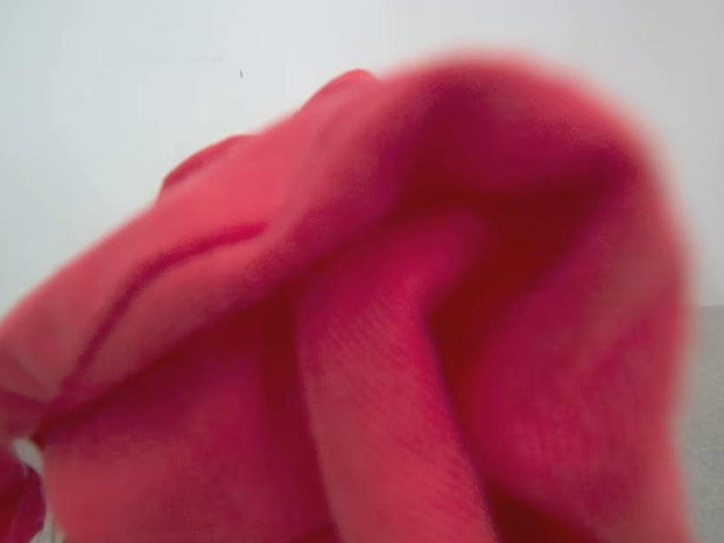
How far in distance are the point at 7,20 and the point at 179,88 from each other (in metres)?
0.209

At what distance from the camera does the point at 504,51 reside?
2.187ft

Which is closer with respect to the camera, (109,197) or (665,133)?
(109,197)

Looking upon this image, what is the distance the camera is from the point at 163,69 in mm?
540

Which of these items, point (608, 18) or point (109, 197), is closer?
point (109, 197)

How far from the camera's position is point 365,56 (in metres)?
0.613

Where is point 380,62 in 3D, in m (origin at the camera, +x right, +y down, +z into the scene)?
(0.023, -0.285, 0.621)

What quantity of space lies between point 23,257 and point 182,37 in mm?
382

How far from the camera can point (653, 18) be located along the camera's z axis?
28.12 inches

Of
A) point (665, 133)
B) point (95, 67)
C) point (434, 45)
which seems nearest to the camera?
point (95, 67)

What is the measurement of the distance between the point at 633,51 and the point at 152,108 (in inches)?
28.18

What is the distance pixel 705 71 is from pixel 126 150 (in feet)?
3.004

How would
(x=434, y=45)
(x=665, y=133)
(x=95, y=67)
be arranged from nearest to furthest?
(x=95, y=67)
(x=434, y=45)
(x=665, y=133)

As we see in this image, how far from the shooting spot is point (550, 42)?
26.81 inches

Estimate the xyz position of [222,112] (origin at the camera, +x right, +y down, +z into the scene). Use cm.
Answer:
(-19.0, -21.7, 58.0)

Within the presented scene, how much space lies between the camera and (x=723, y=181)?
2.912 feet

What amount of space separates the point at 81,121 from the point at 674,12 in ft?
2.871

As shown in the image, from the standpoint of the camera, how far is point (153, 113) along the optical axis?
1.816 feet

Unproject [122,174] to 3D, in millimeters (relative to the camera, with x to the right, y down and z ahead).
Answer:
(-332, -137, 566)

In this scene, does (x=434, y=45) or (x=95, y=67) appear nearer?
(x=95, y=67)

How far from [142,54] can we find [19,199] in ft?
0.852

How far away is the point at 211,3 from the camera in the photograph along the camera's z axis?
531mm

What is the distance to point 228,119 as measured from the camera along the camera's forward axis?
1.923 ft
